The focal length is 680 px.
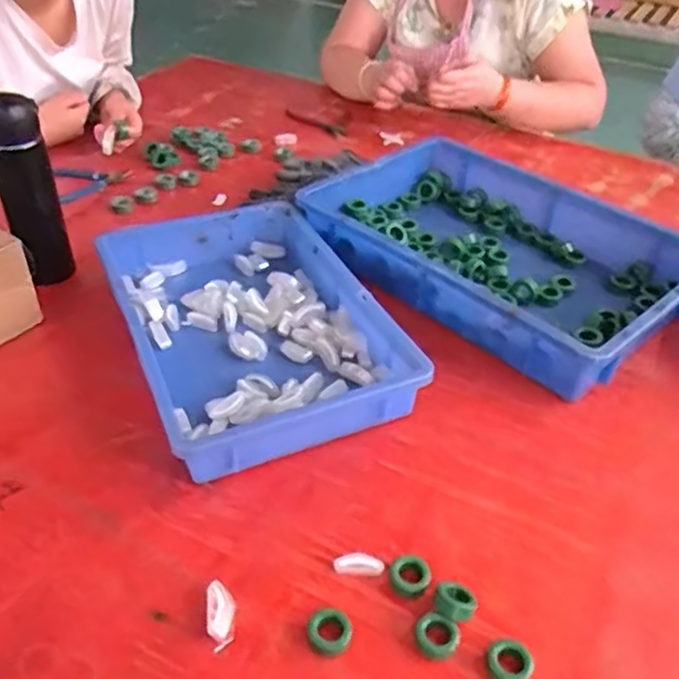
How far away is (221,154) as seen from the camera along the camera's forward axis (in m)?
1.11

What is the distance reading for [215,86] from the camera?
51.50 inches

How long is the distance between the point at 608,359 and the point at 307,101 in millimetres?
906

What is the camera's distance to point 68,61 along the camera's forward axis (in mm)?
1104

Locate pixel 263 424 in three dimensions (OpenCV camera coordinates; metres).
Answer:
(-0.063, 0.071, 0.566)

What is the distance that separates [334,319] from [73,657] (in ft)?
1.35

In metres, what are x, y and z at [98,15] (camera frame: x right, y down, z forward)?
(-0.376, -0.505, 1.058)

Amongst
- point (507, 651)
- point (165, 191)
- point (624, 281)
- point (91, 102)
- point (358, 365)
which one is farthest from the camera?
point (91, 102)

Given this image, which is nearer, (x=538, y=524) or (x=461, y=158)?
(x=538, y=524)

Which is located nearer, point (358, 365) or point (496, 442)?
point (496, 442)

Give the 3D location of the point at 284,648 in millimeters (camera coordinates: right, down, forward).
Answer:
(-39, 216, 474)

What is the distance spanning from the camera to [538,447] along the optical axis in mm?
627

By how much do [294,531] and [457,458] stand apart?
16.3 centimetres

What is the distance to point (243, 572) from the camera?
0.52 metres

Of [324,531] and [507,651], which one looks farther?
[324,531]

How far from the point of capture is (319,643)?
18.66 inches

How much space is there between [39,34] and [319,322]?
67.3 centimetres

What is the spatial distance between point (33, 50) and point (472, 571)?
973mm

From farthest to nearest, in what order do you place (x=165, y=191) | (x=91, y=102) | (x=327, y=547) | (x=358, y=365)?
(x=91, y=102), (x=165, y=191), (x=358, y=365), (x=327, y=547)

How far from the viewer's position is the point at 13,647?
0.47m

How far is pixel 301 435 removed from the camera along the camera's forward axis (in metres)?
0.60

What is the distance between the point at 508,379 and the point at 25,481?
1.547ft

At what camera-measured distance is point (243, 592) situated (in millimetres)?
509
